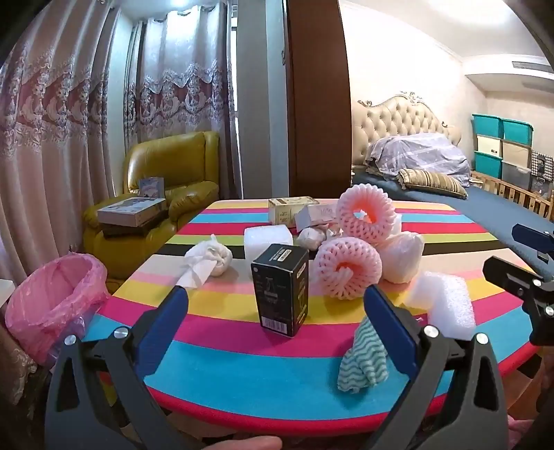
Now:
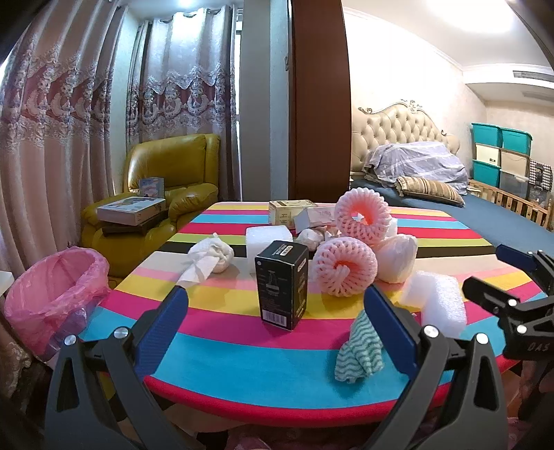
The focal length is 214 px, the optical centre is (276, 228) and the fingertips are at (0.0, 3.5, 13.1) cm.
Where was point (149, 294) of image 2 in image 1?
[146, 299]
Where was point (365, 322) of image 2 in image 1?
[369, 329]
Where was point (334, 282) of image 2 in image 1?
[337, 285]
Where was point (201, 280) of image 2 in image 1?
[198, 285]
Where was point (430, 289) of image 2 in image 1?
[437, 290]
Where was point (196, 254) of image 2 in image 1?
[193, 258]
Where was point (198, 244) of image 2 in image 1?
[195, 248]
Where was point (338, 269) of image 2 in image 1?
[341, 272]
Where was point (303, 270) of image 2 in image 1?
[303, 275]
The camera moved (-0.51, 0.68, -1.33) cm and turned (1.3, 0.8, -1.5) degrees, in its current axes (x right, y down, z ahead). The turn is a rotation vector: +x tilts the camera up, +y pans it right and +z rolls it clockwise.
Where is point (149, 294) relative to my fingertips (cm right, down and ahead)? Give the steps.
Match in image 1: (146, 299)
Lens distortion: too large to triangulate
Depth ≈ 25.0 cm
Right of the camera ≈ -17.9 cm
Down from the camera ≈ 9.2 cm
From the fingertips = (right, down, depth) − fingertips = (-17.9, 9.2, 25.0) − (0.0, 3.5, 13.1) = (-17.9, 5.7, 11.9) cm
Would the fingertips close on that exact spot? no
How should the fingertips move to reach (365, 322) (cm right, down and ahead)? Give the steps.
Match in image 1: (369, 329)
Lens distortion: too large to triangulate
Depth ≈ 16.9 cm
Right of the camera ≈ 8.0 cm
Down from the camera ≈ 8.6 cm
From the fingertips = (right, down, depth) − fingertips = (8.0, 8.6, 16.9) − (0.0, 3.5, 13.1) = (8.0, 5.1, 3.8) cm
Would the fingertips close on that exact spot? no
